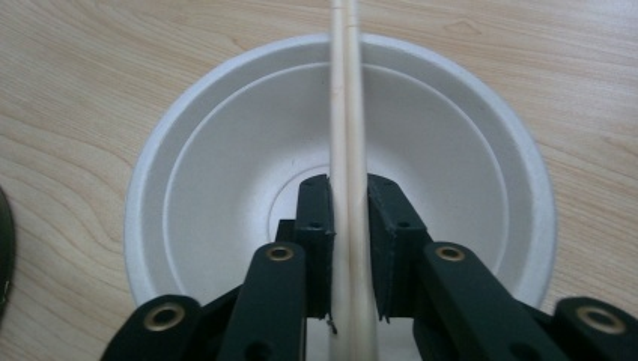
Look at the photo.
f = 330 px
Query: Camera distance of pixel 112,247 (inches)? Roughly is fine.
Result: 6 inches
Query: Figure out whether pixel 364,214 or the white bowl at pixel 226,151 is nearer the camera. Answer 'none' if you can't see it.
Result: pixel 364,214
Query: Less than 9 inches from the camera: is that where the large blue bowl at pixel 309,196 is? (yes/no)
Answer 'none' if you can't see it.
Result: none
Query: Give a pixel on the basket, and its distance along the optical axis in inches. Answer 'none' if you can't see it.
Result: none
